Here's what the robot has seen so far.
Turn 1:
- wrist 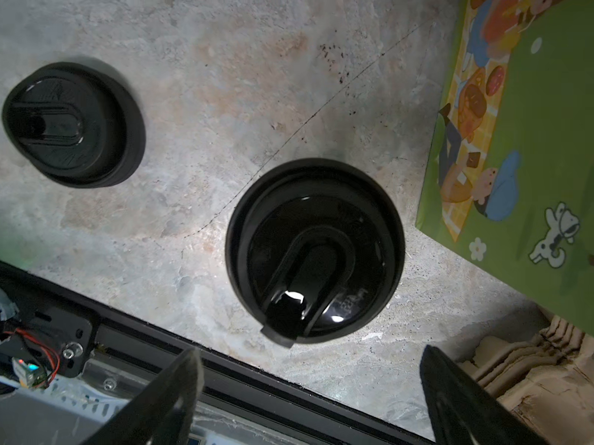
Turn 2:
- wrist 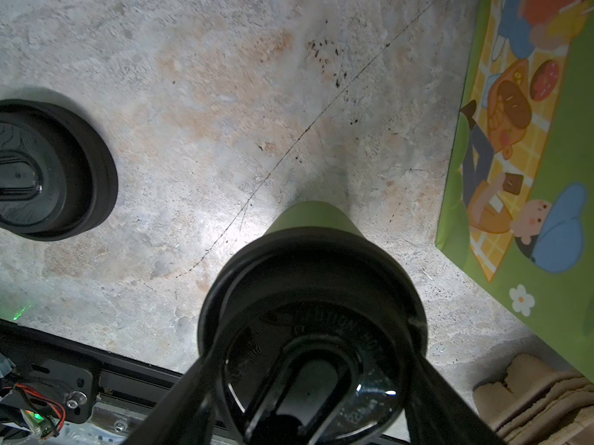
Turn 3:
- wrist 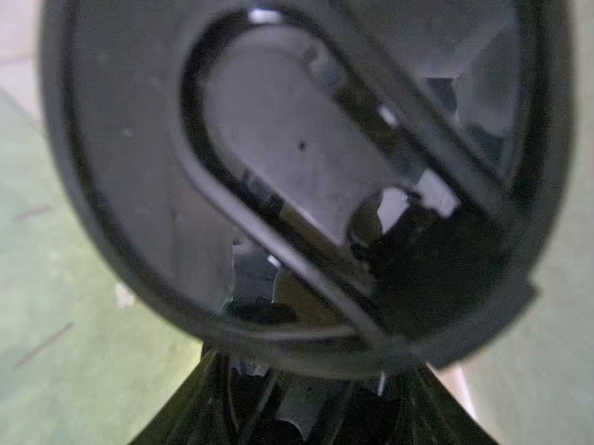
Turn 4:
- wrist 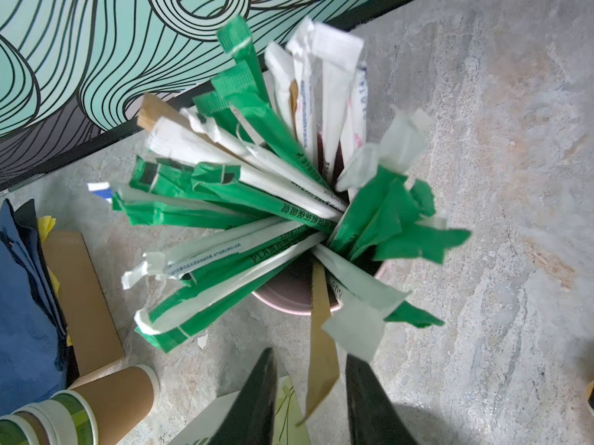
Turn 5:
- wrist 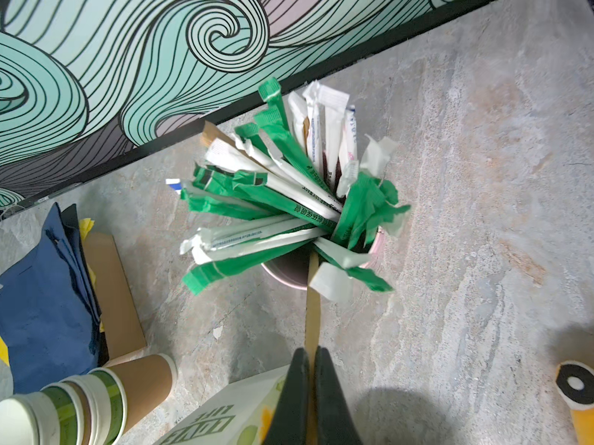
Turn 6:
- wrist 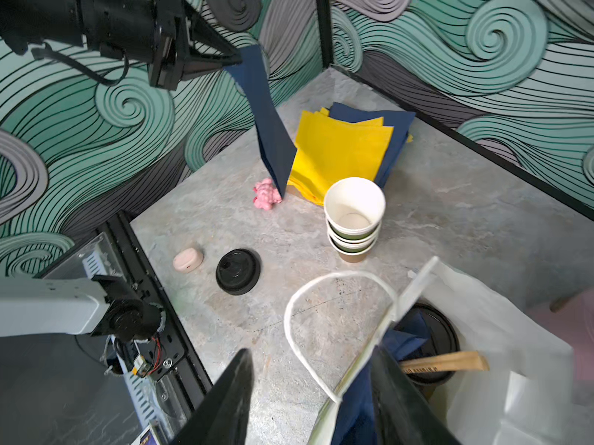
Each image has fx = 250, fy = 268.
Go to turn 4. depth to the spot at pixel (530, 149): 236 millimetres.
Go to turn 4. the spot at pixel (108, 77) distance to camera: 357 millimetres.
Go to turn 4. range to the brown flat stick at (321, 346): 92 millimetres.
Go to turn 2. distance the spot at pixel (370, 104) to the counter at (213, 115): 109 millimetres.
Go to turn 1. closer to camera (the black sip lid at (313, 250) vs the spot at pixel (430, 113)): The black sip lid at (313, 250).
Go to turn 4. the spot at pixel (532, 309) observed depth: 230 millimetres.
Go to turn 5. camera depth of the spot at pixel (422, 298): 295 millimetres.
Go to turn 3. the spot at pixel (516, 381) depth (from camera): 240 millimetres.
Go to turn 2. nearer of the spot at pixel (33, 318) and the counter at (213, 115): The counter at (213, 115).
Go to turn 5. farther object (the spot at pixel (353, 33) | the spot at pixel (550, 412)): The spot at pixel (353, 33).
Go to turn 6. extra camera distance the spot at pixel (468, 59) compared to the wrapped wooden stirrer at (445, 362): 261 millimetres.
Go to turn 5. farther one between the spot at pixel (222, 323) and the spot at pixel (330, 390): The spot at pixel (222, 323).
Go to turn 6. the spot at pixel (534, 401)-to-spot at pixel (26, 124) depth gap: 290 millimetres.
